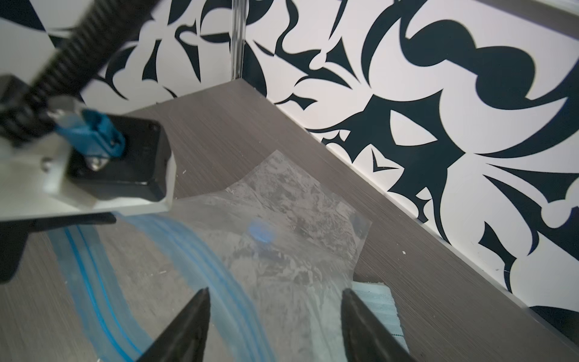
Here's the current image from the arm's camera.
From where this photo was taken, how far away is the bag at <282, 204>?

0.464 metres

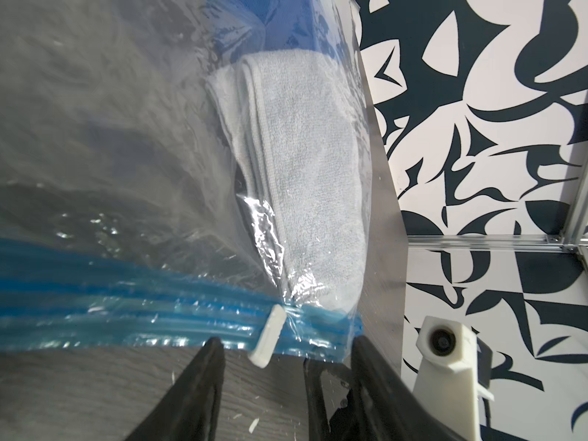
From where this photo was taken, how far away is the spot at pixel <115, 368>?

0.120 metres

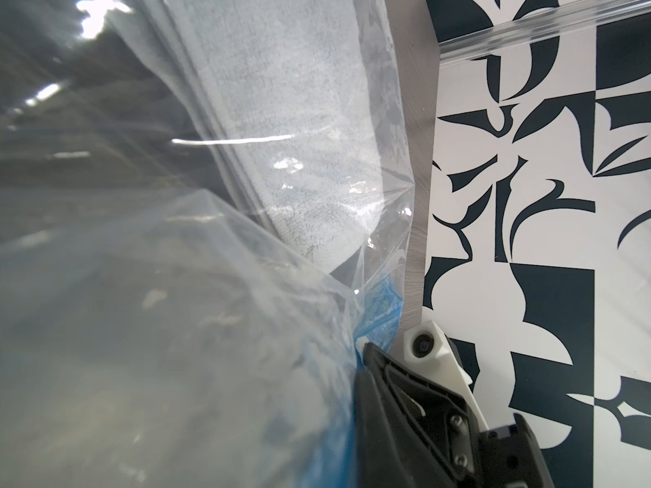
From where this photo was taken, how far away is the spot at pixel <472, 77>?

0.619 metres

